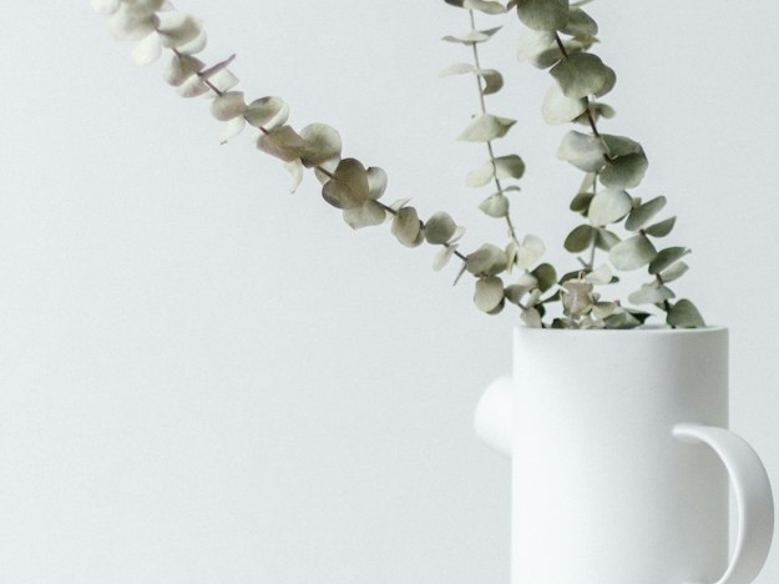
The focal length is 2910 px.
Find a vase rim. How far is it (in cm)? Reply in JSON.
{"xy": [620, 331], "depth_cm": 136.4}
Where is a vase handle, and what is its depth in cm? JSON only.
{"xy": [745, 511], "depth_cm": 133.8}
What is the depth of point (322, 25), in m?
1.68
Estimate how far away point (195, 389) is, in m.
1.68
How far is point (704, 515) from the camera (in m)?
1.37
